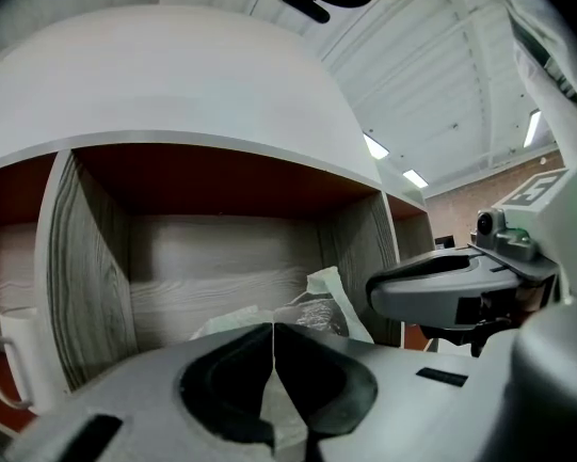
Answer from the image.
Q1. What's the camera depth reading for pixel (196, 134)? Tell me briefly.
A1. Looks like 3.5 inches.

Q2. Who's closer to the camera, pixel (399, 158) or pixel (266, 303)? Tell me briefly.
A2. Pixel (266, 303).

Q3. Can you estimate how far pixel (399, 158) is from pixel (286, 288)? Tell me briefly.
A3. Around 138.8 inches, point to point.

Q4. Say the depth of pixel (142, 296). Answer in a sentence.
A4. I'd estimate 5.4 inches.

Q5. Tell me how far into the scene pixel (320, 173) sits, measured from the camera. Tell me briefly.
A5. Roughly 5.7 inches from the viewpoint.

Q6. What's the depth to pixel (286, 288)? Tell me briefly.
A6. Looks like 9.4 inches.

